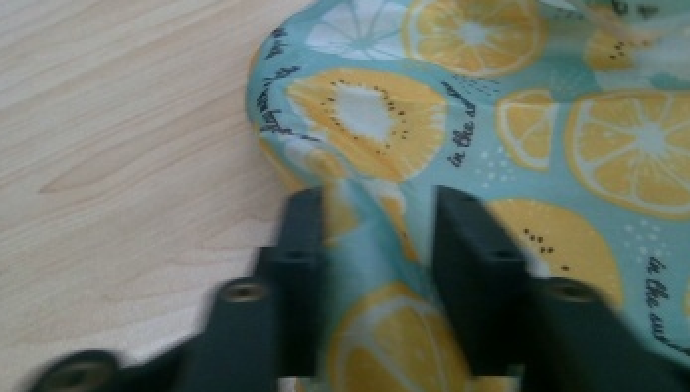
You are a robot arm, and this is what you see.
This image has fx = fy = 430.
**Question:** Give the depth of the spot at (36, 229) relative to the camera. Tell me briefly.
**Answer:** The depth of the spot at (36, 229) is 16.9 centimetres.

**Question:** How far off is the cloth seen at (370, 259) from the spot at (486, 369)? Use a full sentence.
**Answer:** Going straight from the spot at (486, 369) to the cloth seen at (370, 259) covers 3.0 centimetres.

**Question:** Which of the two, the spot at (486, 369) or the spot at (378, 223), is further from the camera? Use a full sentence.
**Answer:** Between the spot at (378, 223) and the spot at (486, 369), the one that lies farther from the camera is the spot at (378, 223).

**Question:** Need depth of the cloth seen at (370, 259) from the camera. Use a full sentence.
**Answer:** The scene depth at the cloth seen at (370, 259) is 9.1 centimetres.

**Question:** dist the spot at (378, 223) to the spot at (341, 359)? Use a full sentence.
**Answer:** The actual distance between the spot at (378, 223) and the spot at (341, 359) is close to 3.1 centimetres.

